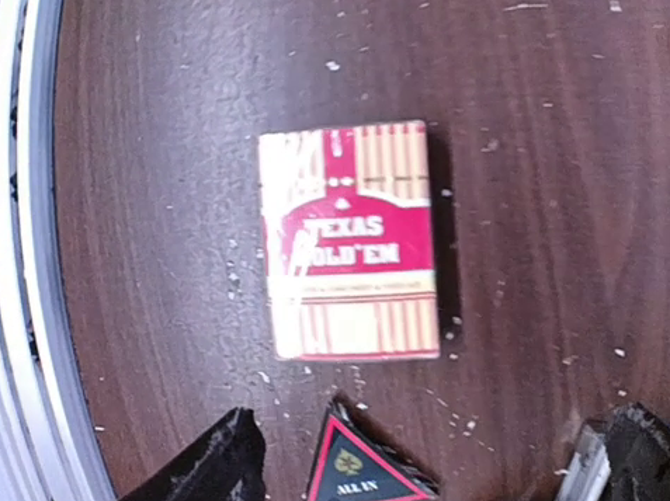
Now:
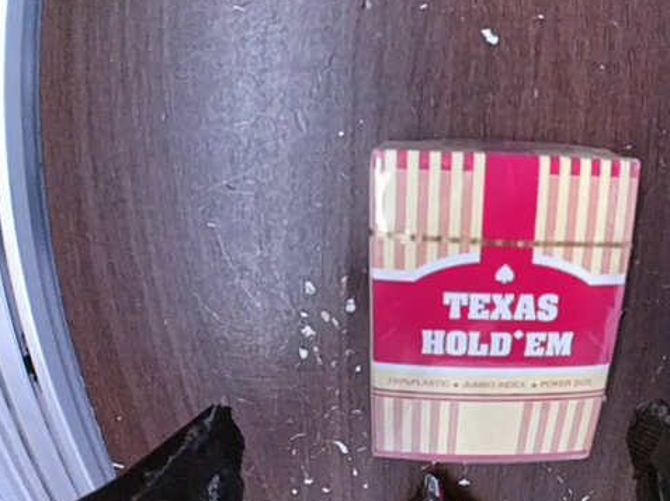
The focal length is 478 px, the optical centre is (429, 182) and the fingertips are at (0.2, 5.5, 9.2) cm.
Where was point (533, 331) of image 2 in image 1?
[367, 244]
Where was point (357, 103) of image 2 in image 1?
[255, 117]
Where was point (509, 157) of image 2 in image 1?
[336, 129]
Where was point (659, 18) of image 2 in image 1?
[447, 36]
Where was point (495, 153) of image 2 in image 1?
[328, 128]
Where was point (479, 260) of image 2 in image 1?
[324, 195]
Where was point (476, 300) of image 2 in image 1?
[326, 224]
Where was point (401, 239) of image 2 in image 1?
[276, 188]
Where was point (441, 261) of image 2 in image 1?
[301, 199]
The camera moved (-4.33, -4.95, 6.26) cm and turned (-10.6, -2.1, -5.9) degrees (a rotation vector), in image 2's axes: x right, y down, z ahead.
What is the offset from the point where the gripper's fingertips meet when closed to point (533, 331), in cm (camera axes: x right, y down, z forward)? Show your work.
In image 1: (367, 244)
Lens distortion: small
With the camera's turn undone = (367, 244) rotated by (10.6, 2.1, 5.9) degrees = (384, 150)
Shift in y = 150 − 331 = -181 px
Pixels from centre = 150 − 182 = -32 px
Depth = (focal length × move down − pixels from centre × move ahead) ÷ shift = (478 × (-4.95) − (-32) × 6.26) ÷ (-181) = (-2366.1 − (-200.32)) ÷ (-181) = -2165.78 ÷ (-181) = 12.0 cm
Right of the camera ≈ 2.7 cm
Down from the camera ≈ 4.0 cm
From the fingertips = (right, down, depth) − fingertips = (2.7, 4.0, 12.0) − (0.2, 5.5, 9.2) = (2.5, -1.5, 2.8) cm
Between the fingers? no
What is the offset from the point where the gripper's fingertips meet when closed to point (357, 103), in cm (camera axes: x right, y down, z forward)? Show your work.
In image 1: (255, 117)
Lens distortion: small
With the camera's turn undone = (255, 117) rotated by (10.6, 2.1, 5.9) degrees = (279, 7)
Shift in y = 7 − 103 = -96 px
Pixels from centre = 7 − 182 = -175 px
Depth = (focal length × move down − pixels from centre × move ahead) ÷ shift = (478 × (-4.95) − (-175) × 6.26) ÷ (-96) = (-2366.1 − (-1095.5)) ÷ (-96) = -1270.6 ÷ (-96) = 13.2 cm
Right of the camera = (x − centre x) × depth ÷ focal length = (357 − 429) × 13.2 ÷ 478 = -2.0 cm
Down from the camera = (y − centre y) × depth ÷ focal length = (103 − 182) × 13.2 ÷ 478 = -2.2 cm
From the fingertips = (right, down, depth) − fingertips = (-2.0, -2.2, 13.2) − (0.2, 5.5, 9.2) = (-2.2, -7.7, 4.0) cm
Between the fingers? no
